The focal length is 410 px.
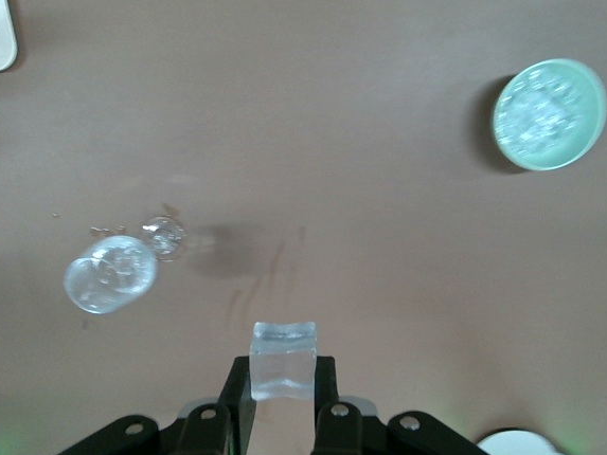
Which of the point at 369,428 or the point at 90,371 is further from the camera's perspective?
the point at 90,371

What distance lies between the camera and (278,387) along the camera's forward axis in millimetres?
145

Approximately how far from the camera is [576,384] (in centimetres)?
64.5

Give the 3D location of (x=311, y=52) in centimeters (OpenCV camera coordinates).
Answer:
(1.2, -23.5, 54.9)

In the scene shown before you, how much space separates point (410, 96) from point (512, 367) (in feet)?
1.484

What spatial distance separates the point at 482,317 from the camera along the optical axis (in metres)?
0.625

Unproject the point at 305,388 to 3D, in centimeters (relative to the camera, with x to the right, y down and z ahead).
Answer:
(0.1, 5.7, 14.3)

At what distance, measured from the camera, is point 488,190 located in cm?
57.9

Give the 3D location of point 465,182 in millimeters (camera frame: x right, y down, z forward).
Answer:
(231, -64, 578)

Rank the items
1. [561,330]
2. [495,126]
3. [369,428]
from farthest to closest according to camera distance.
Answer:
[561,330] → [495,126] → [369,428]

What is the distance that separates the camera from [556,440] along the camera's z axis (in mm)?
671

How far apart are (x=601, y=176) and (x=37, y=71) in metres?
0.804

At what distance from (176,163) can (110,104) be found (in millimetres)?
120

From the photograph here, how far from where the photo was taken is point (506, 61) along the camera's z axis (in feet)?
1.773

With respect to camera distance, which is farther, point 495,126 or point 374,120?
point 374,120

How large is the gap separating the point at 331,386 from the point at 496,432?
681 mm

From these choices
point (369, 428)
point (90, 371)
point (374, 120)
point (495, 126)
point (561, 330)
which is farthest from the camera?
point (90, 371)

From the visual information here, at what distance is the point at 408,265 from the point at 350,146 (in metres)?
0.196

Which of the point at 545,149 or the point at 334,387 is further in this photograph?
the point at 545,149

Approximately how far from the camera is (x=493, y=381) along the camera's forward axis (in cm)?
64.9

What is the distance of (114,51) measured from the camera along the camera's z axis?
22.08 inches

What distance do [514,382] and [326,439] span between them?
2.195ft

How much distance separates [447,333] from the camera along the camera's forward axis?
24.93 inches
